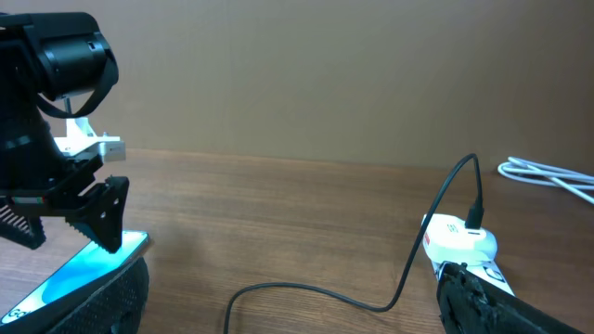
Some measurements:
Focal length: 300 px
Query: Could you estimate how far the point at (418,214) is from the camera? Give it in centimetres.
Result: 46.3
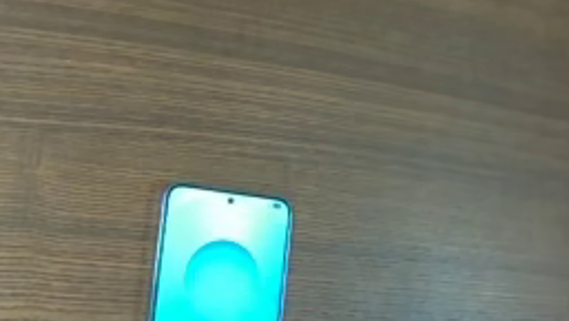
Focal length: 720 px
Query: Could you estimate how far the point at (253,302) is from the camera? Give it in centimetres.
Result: 37.3
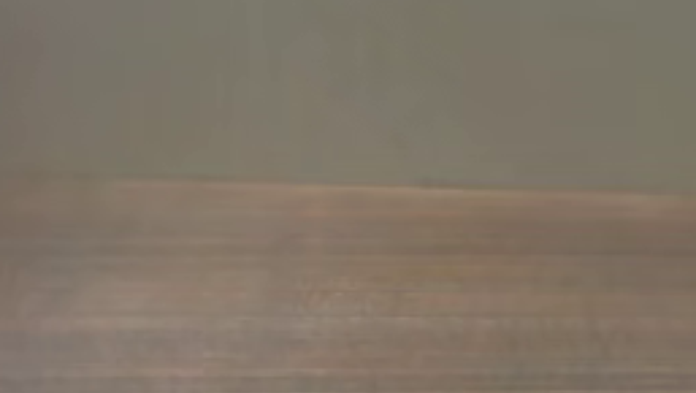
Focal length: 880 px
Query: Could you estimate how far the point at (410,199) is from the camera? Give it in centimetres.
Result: 61.6
